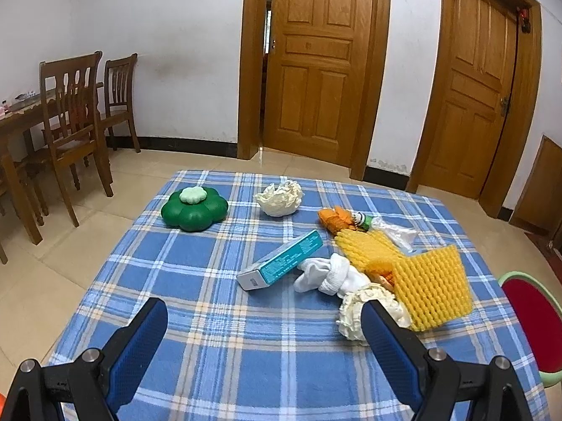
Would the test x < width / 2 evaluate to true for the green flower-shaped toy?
yes

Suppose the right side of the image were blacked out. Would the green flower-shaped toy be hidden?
no

